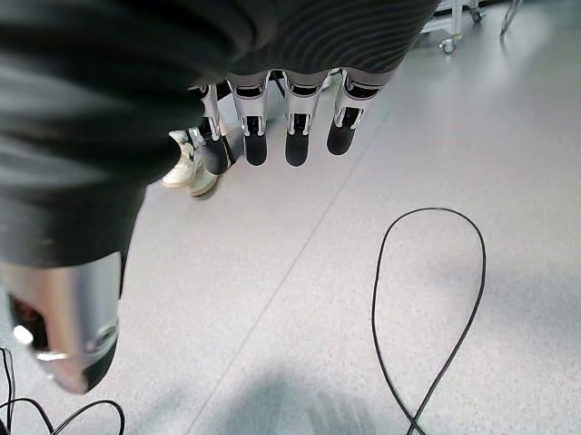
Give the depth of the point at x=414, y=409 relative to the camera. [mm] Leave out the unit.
438

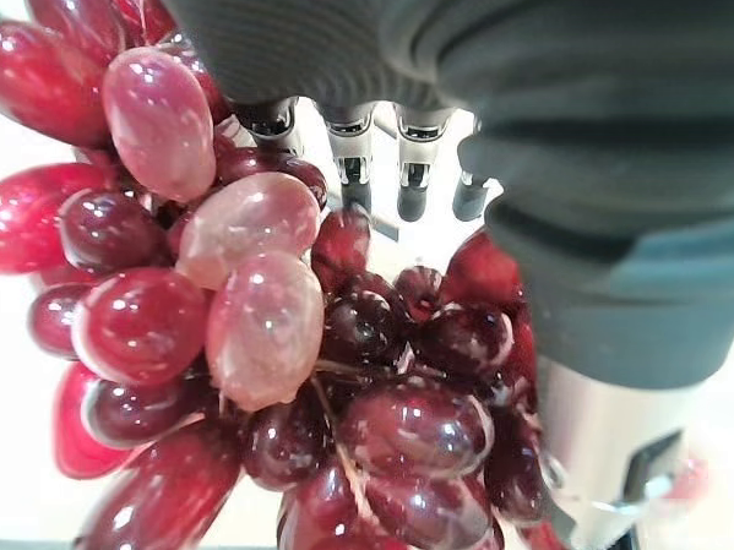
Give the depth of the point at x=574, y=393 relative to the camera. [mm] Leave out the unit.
62

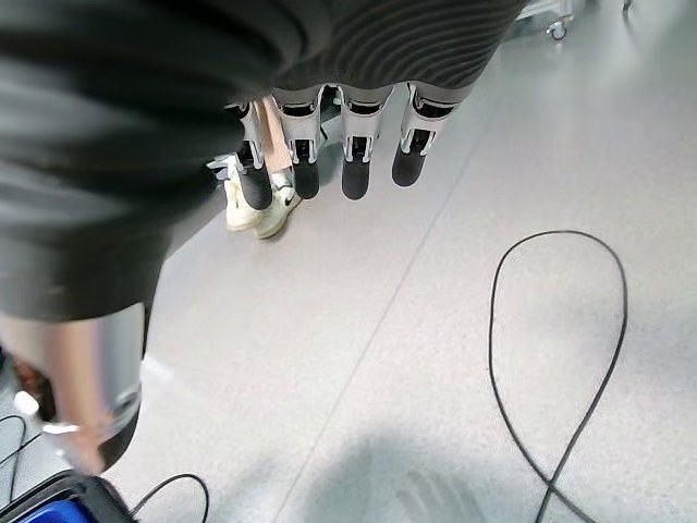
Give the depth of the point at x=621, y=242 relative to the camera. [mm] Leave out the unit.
608

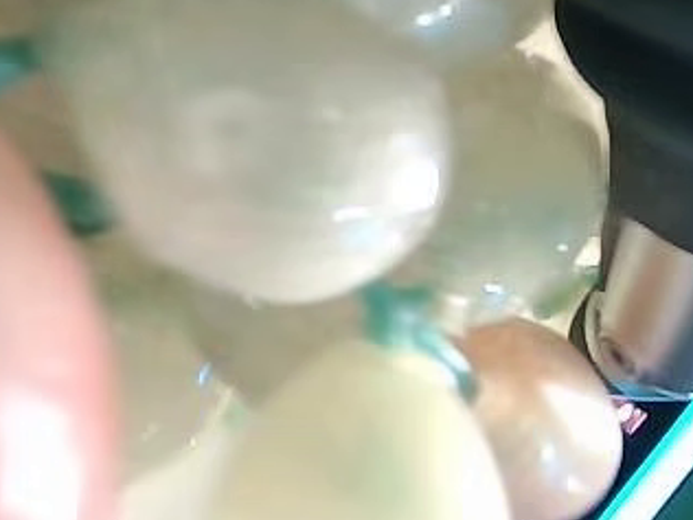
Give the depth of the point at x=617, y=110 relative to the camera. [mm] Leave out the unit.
67

